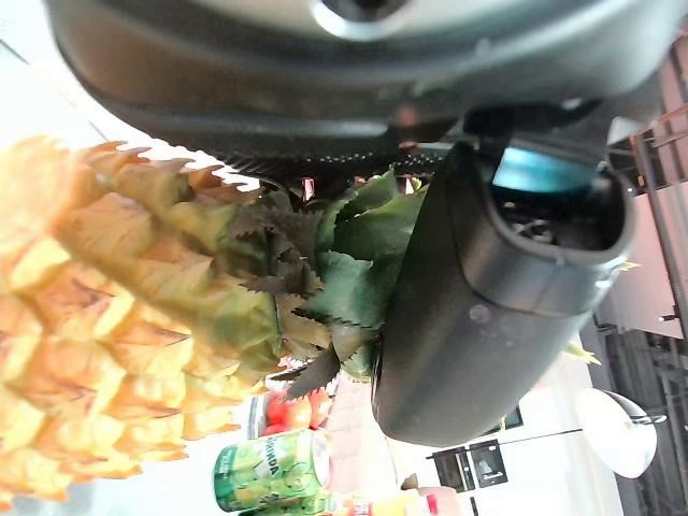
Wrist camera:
> Looking at this photo, what's the depth of the spot at pixel (x=145, y=53)?
4 cm
> Depth reading at the spot at pixel (x=415, y=241)?
7 cm
> Find the depth of the spot at pixel (x=389, y=388).
8 cm
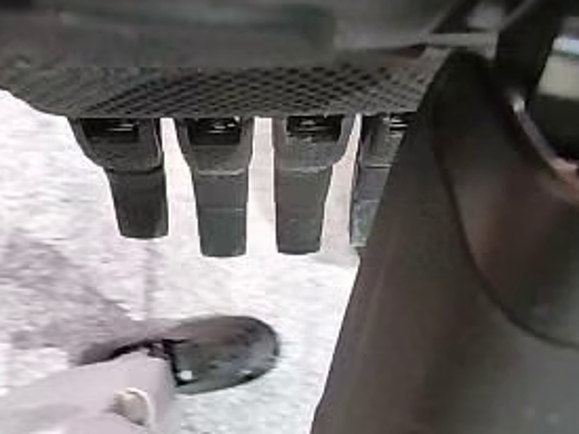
> Looking at this photo, what's the depth of the spot at pixel (x=270, y=321)?
60 cm
> Depth reading at the spot at pixel (x=66, y=211)?
59 cm
> Find the depth of the spot at pixel (x=561, y=3).
6 cm
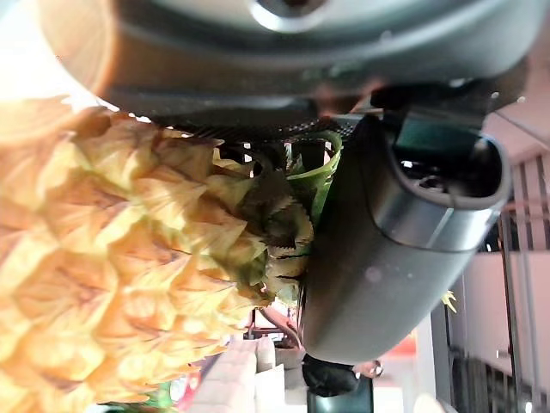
> Looking at this photo, what's the depth of the spot at pixel (x=295, y=236)?
8 cm
> Depth reading at the spot at pixel (x=363, y=195)?
5 cm
> Find the depth of the spot at pixel (x=141, y=194).
7 cm
